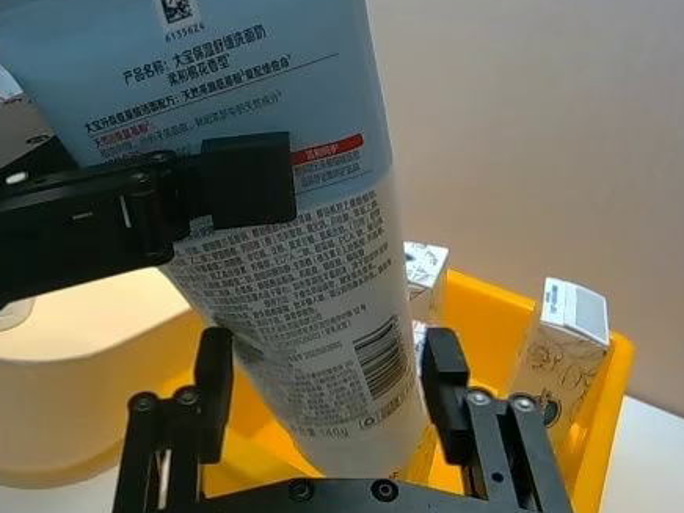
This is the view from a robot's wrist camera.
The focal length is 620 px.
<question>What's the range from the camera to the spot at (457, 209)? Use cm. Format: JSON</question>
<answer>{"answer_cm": 49.9}</answer>
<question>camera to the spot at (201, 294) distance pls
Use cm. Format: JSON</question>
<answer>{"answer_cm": 15.2}</answer>
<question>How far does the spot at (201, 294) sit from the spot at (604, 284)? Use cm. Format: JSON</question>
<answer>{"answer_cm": 38.3}</answer>
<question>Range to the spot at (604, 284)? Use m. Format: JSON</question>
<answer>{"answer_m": 0.462}</answer>
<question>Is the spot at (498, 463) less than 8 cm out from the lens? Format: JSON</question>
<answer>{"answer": false}</answer>
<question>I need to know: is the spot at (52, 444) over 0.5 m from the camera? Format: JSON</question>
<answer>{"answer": false}</answer>
